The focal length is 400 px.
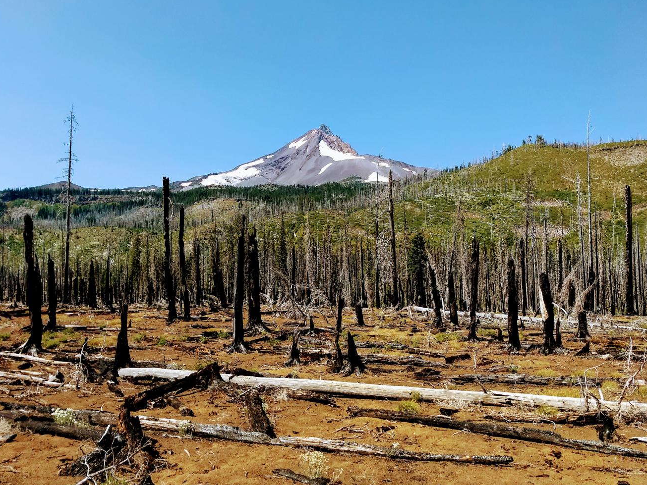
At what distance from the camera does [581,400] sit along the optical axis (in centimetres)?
881

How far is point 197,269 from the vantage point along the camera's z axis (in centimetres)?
4337

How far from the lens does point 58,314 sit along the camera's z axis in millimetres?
33044

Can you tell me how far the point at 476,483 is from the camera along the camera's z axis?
236 inches

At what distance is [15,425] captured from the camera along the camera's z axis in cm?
754

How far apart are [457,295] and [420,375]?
59.7 m

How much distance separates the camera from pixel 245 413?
29.3ft

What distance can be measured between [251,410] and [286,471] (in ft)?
7.27

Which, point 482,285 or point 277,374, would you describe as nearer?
point 277,374

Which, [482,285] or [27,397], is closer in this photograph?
[27,397]

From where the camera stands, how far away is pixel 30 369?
1196cm

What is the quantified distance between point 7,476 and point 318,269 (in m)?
65.6

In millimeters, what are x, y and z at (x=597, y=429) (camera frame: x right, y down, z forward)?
(5524, 3791, 8141)

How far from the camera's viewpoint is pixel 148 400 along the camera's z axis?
8816 mm

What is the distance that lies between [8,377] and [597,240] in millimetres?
47374

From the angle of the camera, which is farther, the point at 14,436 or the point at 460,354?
the point at 460,354

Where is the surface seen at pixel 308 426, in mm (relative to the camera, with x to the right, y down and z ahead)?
(-333, 3919, 8354)

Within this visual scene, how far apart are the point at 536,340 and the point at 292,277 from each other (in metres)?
27.2

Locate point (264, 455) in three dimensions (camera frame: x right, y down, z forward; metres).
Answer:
(-1.05, 3.74, 6.85)

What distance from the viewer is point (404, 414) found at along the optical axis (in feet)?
28.0

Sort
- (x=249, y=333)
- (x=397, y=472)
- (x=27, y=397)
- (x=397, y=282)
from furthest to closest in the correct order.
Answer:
(x=397, y=282), (x=249, y=333), (x=27, y=397), (x=397, y=472)

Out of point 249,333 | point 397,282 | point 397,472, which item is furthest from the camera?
point 397,282

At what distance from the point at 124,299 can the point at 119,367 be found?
3.20 meters
